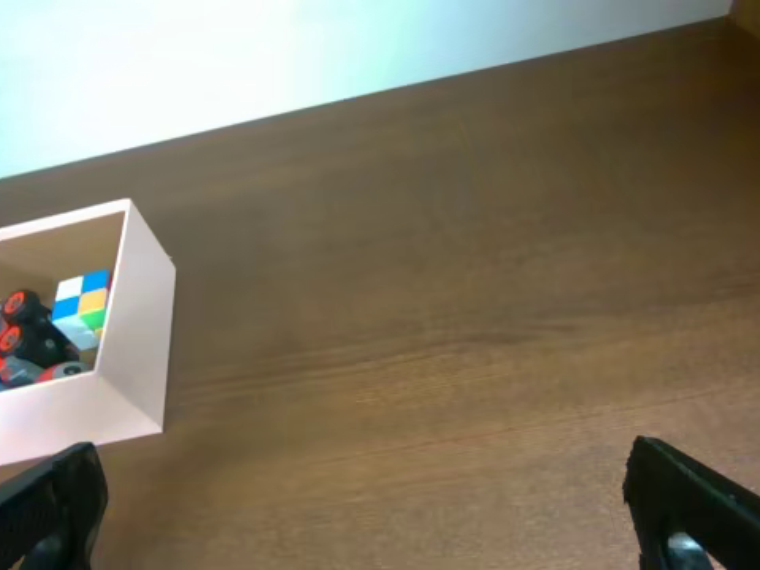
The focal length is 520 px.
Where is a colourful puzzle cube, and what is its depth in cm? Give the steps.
Location: (83, 292)
Opposite edges: (75, 343), (84, 276)
Size in the image = √((84 - 75)² + (343 - 276)²) = 68 px
Real size ≈ 6.4 cm
Distance from the camera = focal length × real size / size in the image = 520 × 6.4 / 68 = 48.9 cm
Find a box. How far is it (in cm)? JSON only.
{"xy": [97, 406], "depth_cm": 38.2}
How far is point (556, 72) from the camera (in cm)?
66.6
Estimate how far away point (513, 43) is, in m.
0.675
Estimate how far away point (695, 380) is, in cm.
38.4
